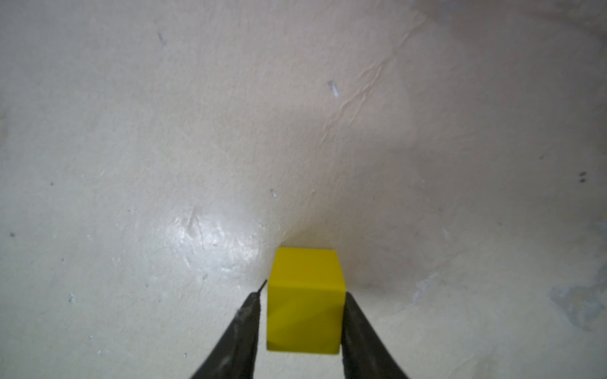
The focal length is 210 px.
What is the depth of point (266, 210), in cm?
10.7
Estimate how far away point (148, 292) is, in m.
0.118
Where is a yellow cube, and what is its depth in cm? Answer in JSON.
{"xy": [306, 286], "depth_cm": 8.2}
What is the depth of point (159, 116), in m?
0.100
